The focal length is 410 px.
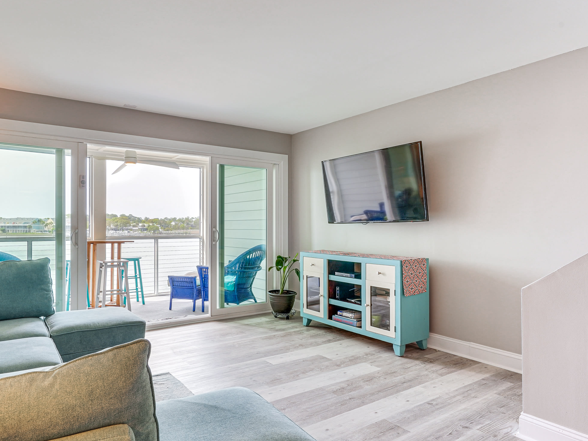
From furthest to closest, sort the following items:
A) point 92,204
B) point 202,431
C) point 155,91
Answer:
point 92,204 → point 155,91 → point 202,431

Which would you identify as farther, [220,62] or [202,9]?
[220,62]

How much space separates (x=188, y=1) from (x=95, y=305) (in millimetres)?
4098

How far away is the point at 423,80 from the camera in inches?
139

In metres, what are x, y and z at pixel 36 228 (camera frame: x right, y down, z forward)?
(-2.43, 0.07, 3.64)

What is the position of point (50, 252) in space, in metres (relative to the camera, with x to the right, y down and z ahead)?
(-2.32, 0.30, 3.69)

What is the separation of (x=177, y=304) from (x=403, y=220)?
3708 millimetres

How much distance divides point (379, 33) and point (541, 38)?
107 cm

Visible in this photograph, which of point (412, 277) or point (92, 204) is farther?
point (92, 204)

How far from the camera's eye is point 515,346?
329 centimetres

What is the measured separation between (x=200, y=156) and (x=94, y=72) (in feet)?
5.72

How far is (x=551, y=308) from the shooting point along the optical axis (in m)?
2.17

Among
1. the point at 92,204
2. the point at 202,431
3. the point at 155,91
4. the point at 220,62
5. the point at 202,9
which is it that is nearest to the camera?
the point at 202,431

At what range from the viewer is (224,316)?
489 cm

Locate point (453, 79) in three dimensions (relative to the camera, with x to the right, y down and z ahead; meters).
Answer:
(1.31, -1.17, 3.52)

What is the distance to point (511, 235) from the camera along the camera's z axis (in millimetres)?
3341

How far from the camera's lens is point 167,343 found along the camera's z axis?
12.5 feet

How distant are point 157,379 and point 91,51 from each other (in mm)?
2388

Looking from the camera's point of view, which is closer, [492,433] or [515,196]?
[492,433]

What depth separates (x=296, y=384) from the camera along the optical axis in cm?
287

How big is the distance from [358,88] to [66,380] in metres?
3.43

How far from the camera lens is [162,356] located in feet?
11.3

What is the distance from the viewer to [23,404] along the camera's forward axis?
70 centimetres
